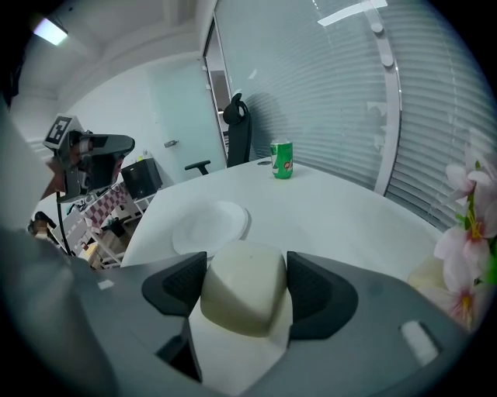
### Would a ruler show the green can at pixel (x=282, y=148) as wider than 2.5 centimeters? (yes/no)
yes

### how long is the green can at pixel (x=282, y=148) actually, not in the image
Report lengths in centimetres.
11.2 centimeters

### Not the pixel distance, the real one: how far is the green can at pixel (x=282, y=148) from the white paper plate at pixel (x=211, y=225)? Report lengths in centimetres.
26.6 centimeters

